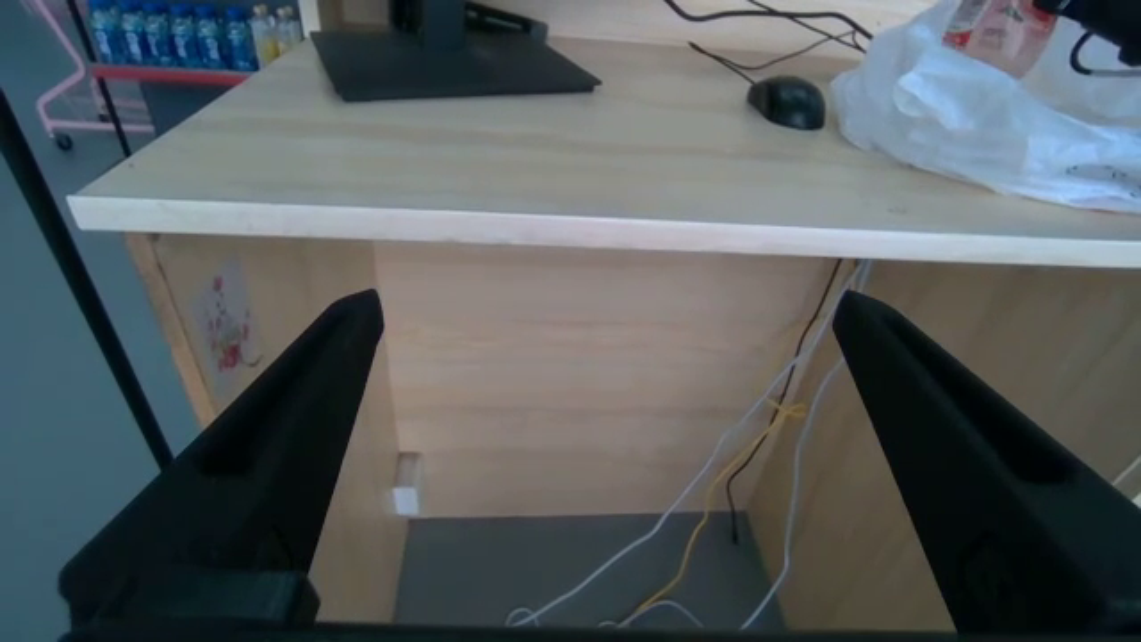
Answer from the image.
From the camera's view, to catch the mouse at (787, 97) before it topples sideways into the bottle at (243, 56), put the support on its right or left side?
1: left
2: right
1
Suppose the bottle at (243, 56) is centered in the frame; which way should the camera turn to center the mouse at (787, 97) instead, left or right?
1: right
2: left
1
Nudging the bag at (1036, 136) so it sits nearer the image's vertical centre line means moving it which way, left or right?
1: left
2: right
1
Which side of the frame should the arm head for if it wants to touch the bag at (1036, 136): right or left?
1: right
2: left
1
